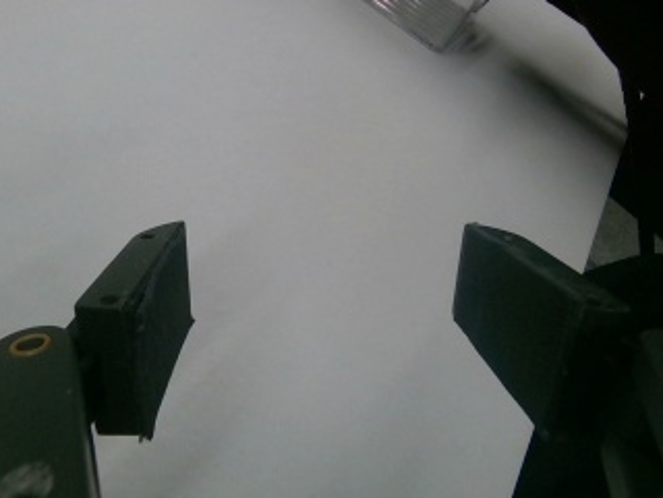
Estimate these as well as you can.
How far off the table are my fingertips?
roughly 7.8cm
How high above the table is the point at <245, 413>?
roughly 0.0cm
